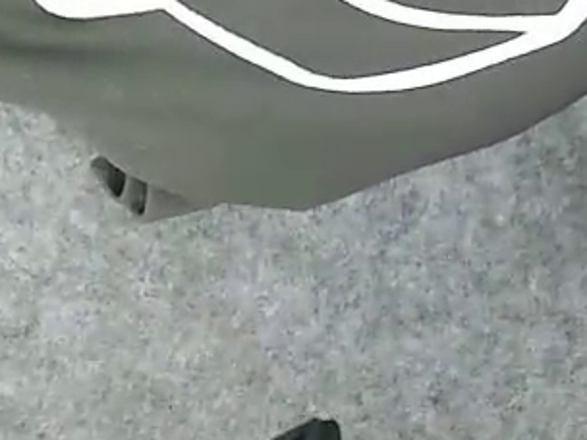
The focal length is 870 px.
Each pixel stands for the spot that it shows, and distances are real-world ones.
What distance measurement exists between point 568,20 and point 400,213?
0.188 ft

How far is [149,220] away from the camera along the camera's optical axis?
209 mm

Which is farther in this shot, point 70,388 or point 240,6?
point 70,388

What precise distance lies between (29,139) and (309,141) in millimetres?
62

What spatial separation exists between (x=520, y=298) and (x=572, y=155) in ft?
0.121

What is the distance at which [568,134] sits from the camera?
20.0cm

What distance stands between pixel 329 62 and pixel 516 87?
43 mm

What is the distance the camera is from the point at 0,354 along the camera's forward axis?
0.715ft

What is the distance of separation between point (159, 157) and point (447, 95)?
0.217 ft

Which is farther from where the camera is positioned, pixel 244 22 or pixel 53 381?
pixel 53 381

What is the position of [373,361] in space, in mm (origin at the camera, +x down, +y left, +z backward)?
(35, -20, -214)

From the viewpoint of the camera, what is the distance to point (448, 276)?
0.685ft

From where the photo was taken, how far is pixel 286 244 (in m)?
0.209

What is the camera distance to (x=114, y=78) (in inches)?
7.90

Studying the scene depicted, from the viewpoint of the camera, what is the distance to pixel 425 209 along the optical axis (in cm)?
20.5

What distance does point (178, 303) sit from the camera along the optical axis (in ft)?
0.699

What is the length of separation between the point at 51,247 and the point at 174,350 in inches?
1.45

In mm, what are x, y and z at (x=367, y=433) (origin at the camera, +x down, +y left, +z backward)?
(55, -19, -219)

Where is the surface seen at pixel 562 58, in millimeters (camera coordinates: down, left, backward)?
(-36, -61, -195)

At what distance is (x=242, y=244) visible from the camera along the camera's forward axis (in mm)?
209
